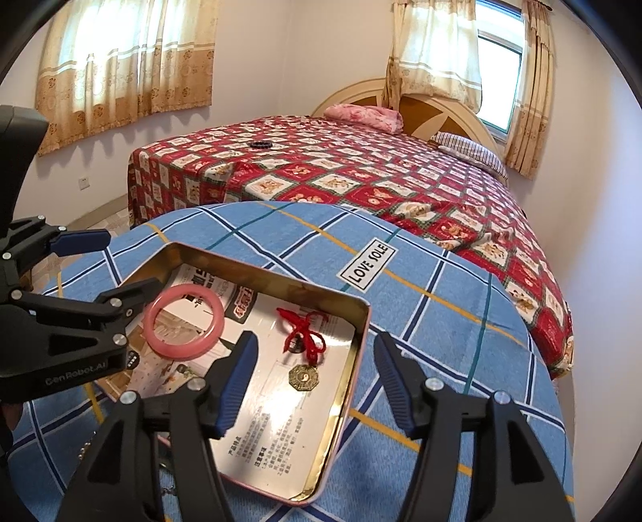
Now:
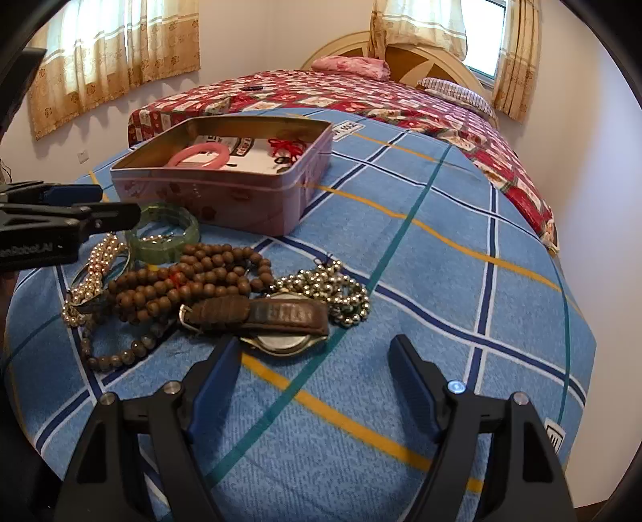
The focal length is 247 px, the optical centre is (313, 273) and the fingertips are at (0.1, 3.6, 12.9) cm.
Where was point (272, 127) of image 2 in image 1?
[282, 281]
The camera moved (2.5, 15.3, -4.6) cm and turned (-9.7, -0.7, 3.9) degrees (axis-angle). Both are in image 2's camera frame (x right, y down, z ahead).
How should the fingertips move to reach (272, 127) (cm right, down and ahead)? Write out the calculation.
Same point in image 1: (282, 281)
Lens distortion: too large to triangulate
Depth by eye ≈ 25.5 cm
Right of the camera ≈ -4.9 cm
Down from the camera ≈ -17.6 cm
From the fingertips = (right, down, depth) − fingertips = (-4.9, -17.6, 25.5) − (0.1, 3.6, 12.9) = (-5.0, -21.2, 12.6) cm
If I closed now, would that point be between the fingertips? no
